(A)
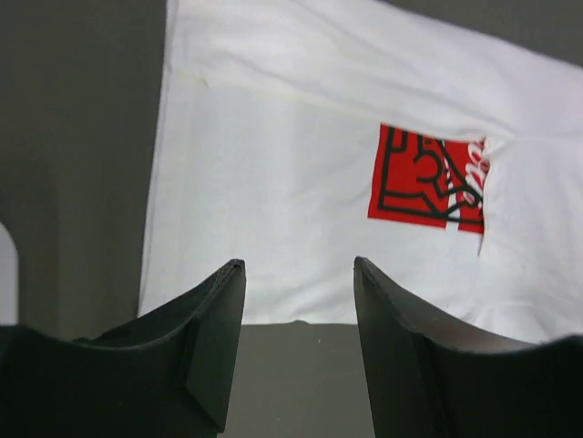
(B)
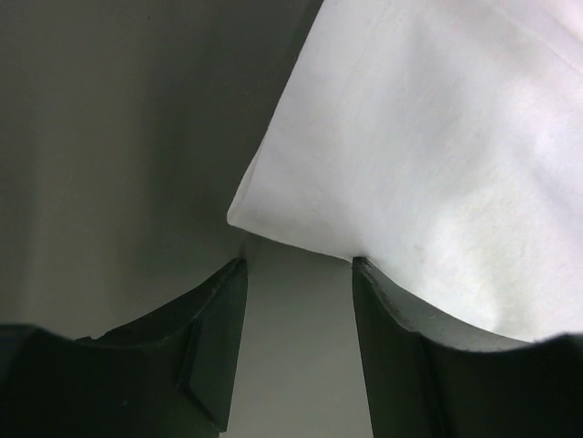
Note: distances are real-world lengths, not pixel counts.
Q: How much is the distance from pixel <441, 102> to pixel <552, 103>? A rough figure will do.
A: It comes to 4 cm.
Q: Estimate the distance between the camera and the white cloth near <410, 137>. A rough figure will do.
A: 13 cm from the camera.
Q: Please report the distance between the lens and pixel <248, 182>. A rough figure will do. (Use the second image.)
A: Its depth is about 14 cm.
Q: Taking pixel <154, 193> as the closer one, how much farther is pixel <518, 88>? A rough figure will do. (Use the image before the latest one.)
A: Around 10 cm, I think.
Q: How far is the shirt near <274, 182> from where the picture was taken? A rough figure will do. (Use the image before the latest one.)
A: Roughly 36 cm.
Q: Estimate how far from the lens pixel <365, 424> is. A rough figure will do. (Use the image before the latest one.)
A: Looks like 41 cm.
